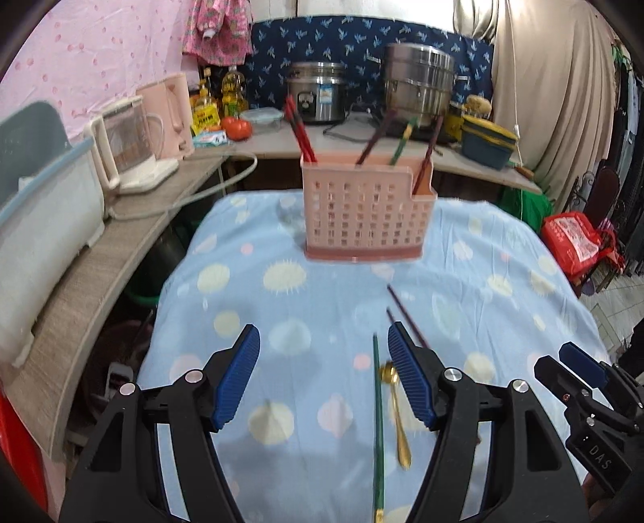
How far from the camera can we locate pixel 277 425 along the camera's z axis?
0.201 metres

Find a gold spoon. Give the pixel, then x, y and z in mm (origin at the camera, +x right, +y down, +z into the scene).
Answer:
(397, 406), at (76, 150, 214)

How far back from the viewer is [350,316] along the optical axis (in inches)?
11.71

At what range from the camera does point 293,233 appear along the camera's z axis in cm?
41.7

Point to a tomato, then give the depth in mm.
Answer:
(236, 128), 691 mm

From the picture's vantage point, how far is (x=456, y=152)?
74.7 cm

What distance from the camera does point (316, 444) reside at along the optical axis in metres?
0.188

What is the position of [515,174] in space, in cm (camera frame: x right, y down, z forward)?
(73.4, -32.8, 68.7)

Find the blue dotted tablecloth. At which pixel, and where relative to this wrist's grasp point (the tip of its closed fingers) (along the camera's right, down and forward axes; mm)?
[282, 314], offset (-49, 31, 168)

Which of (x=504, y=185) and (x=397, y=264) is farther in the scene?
(x=504, y=185)

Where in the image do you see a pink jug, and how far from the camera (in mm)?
[169,113], 450 mm

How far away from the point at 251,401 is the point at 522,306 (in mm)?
393

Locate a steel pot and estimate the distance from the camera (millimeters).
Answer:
(419, 85), 623 millimeters

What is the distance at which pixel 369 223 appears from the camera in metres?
0.328

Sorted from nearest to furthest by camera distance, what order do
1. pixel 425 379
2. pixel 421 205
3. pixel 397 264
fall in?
pixel 425 379
pixel 421 205
pixel 397 264

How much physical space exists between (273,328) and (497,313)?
31.1 centimetres

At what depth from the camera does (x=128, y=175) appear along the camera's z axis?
15.85 inches

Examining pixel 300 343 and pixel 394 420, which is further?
pixel 300 343

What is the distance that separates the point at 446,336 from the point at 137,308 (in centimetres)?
67.6

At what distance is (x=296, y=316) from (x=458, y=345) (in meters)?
0.206

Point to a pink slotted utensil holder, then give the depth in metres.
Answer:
[362, 213], 0.318 metres

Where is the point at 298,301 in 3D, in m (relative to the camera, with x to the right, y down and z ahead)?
(-0.031, 0.051, 0.313)

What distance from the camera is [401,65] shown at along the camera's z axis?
607 mm
